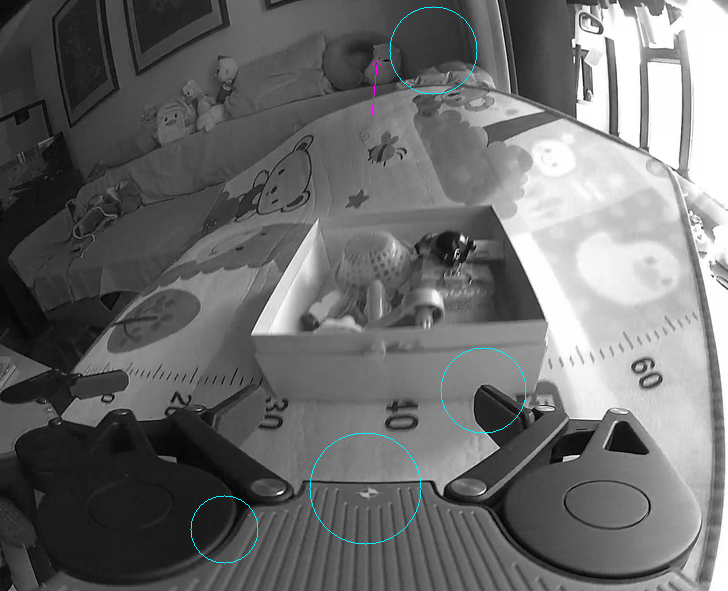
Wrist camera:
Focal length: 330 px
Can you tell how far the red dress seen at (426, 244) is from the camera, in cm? 30.4 cm
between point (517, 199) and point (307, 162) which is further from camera point (307, 162)
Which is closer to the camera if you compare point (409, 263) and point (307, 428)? point (307, 428)
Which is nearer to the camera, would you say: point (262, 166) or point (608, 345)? point (608, 345)
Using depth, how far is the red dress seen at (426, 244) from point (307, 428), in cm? 18.9 cm
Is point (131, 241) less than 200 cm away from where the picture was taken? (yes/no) yes
